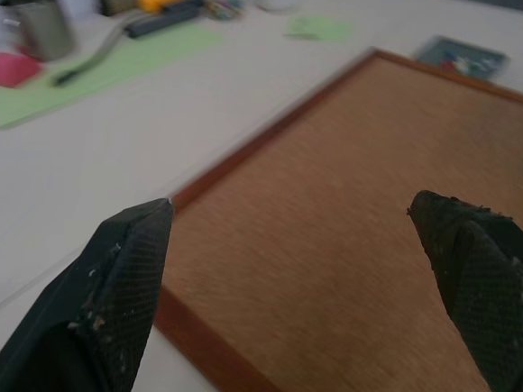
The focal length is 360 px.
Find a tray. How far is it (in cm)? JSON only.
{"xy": [463, 56], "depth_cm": 47.2}
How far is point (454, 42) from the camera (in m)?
0.51
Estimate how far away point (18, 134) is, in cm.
35.3
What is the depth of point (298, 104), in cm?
37.8
